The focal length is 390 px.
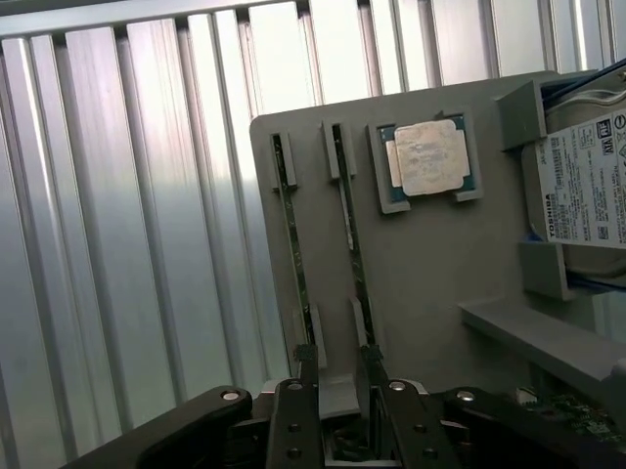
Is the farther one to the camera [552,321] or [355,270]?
[355,270]

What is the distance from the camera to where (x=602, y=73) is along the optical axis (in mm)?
180

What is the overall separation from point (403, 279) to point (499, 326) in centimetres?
6.3

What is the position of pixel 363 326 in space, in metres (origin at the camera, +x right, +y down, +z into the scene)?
(0.031, 0.053, 0.234)

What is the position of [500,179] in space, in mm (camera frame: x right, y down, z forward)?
(122, -39, 249)

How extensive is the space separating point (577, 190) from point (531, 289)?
75 millimetres

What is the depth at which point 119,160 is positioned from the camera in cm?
25.1

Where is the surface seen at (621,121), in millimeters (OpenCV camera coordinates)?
(135, -51, 166)

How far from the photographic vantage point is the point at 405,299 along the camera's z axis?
25.0cm

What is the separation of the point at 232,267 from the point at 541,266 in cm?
19.3

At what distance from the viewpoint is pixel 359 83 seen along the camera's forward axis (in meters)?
0.253

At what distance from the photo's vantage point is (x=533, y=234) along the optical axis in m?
0.244

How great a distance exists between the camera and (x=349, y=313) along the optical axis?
0.817 feet

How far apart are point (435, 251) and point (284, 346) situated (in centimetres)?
11.8

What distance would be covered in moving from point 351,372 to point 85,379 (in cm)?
17.8

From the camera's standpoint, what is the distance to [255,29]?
0.820 feet

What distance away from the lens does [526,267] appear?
0.809ft

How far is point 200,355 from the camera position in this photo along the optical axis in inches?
10.12

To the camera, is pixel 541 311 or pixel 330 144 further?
pixel 541 311

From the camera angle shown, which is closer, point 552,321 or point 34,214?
point 552,321

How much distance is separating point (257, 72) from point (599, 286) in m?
0.237
